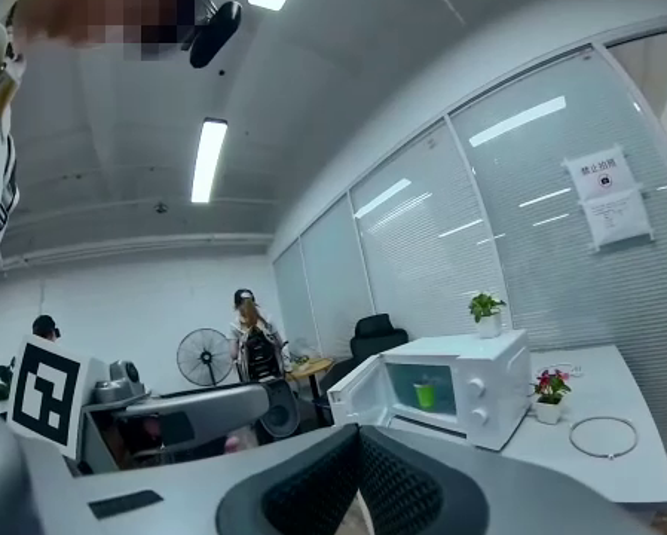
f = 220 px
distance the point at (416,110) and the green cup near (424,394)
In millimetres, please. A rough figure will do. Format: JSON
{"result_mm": 2025}
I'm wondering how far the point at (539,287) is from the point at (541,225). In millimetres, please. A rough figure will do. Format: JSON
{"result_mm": 356}
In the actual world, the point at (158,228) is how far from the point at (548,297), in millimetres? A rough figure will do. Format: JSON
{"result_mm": 4902}
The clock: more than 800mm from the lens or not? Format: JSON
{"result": null}
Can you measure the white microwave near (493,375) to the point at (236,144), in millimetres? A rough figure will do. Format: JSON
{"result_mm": 3728}
